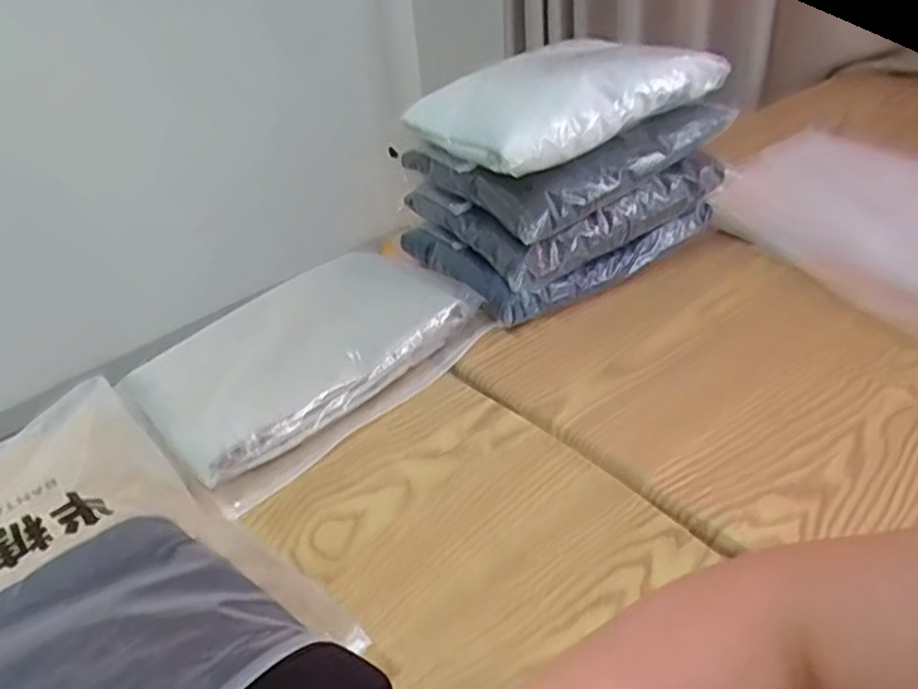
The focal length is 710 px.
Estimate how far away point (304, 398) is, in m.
0.630
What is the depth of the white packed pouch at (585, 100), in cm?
73.1
